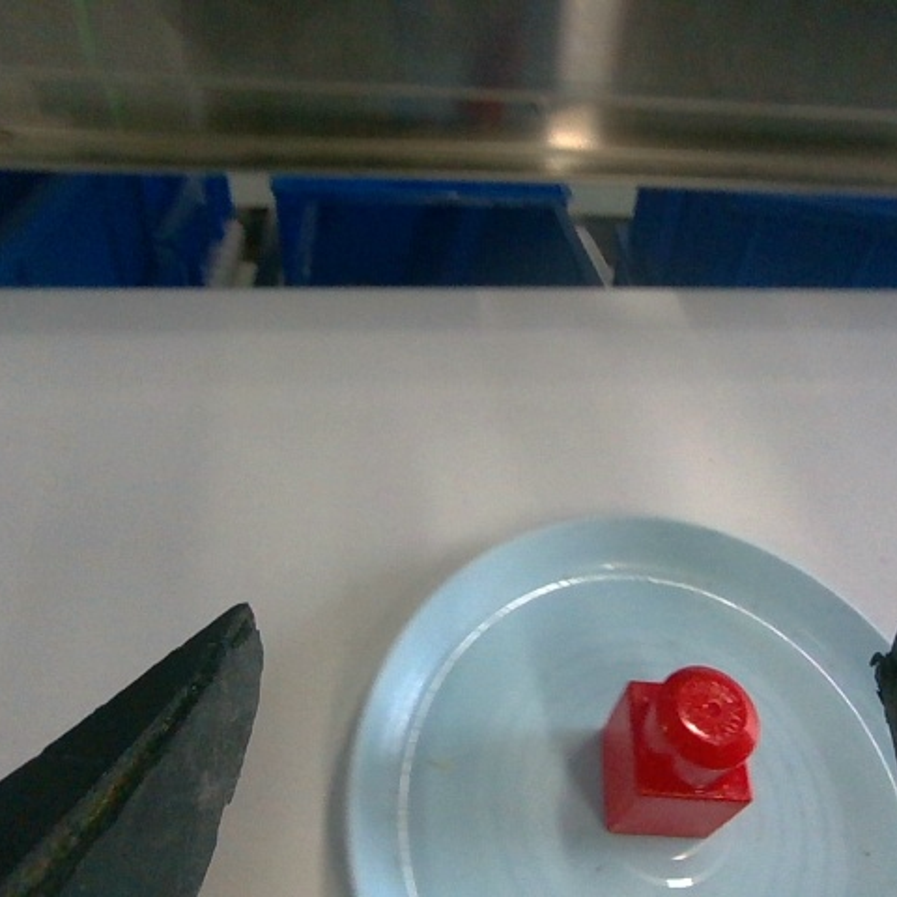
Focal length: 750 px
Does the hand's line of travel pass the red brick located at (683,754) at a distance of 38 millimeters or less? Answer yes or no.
no
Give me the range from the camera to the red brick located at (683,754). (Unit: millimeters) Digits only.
178
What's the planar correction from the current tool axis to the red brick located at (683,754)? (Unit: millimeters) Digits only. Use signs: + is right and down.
[33, 79]
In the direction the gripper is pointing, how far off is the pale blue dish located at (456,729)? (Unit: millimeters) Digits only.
81
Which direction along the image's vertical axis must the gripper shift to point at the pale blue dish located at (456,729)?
down
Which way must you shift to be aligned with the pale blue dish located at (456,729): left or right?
left
